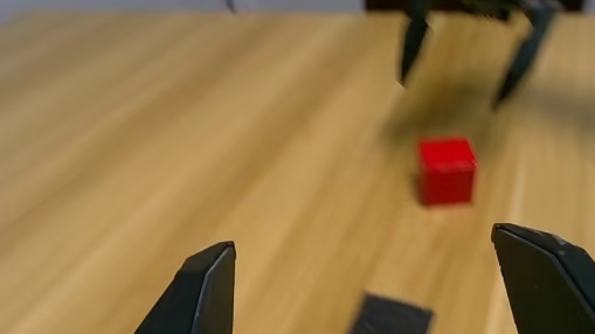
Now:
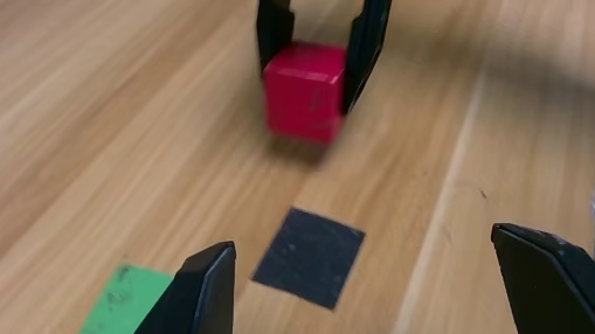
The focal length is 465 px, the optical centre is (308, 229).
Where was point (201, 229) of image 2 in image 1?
[289, 315]
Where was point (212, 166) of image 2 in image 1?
[293, 261]
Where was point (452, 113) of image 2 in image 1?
[500, 203]
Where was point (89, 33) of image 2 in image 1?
[182, 160]
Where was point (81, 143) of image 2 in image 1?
[181, 248]
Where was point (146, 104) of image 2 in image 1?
[233, 214]
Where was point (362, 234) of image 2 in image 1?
[431, 313]
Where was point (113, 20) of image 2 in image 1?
[201, 148]
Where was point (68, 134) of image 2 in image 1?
[170, 242]
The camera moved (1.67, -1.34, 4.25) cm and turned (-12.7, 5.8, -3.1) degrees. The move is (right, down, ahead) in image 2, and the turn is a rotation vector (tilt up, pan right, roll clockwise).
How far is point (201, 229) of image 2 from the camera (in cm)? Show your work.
In image 1: (289, 315)
Lens distortion: small
Without the rotation = (289, 315) rotated by (12.7, -5.8, 3.1) degrees = (240, 209)
Shift in x = 240 - 201 = 39 px
Pixels from centre = 240 - 308 = -68 px
Depth = (focal length * move right - pixels from centre * move ahead) / shift = (465 * 1.67 - (-68) * 4.25) / 39 = (776.55 - (-289)) / 39 = 1065.55 / 39 = 27.3 cm
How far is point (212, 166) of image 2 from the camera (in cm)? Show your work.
In image 1: (293, 261)
Lens distortion: small
Without the rotation = (293, 261) rotated by (12.7, -5.8, 3.1) degrees = (246, 155)
Shift in x = 246 - 212 = 34 px
Pixels from centre = 246 - 308 = -62 px
Depth = (focal length * move right - pixels from centre * move ahead) / shift = (465 * 1.67 - (-62) * 4.25) / 34 = (776.55 - (-263.5)) / 34 = 1040.05 / 34 = 30.6 cm
